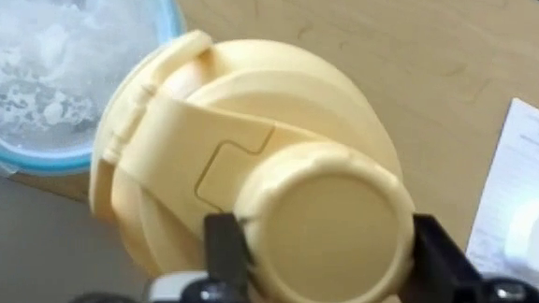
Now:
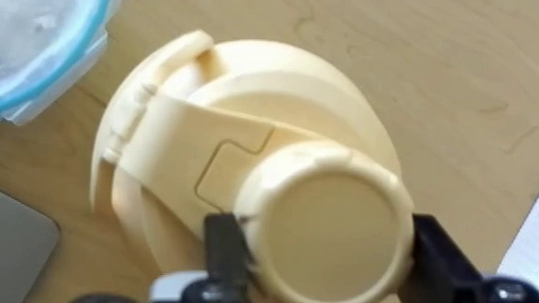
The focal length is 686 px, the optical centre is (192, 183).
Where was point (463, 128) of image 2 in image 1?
[437, 90]
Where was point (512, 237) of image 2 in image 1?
[488, 168]
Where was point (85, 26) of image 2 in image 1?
hidden
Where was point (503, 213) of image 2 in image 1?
[478, 150]
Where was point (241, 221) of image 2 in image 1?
moved
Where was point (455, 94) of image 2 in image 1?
[425, 65]
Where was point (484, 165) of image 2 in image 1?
[457, 116]
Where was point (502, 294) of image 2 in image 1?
on the gripper
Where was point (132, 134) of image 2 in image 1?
moved
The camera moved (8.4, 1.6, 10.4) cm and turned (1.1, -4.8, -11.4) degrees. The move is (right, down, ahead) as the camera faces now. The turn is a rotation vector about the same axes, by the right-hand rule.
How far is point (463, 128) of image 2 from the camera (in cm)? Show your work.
Same point in image 1: (437, 90)
Lens distortion: small
Without the rotation = (437, 90) rotated by (-1.1, 4.8, 11.4) degrees = (516, 158)
Parallax in x = 516 - 463 = 53 px
Pixels from centre = 516 - 192 = 324 px
Depth = (focal length * move right - pixels from centre * move ahead) / parallax = (686 * 8.4 - 324 * 10.4) / 53 = (5762.4 - 3369.6) / 53 = 2392.8 / 53 = 45.1 cm
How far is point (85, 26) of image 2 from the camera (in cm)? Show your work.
Same point in image 1: hidden, so can't triangulate
Depth by eye ~ 32.2 cm
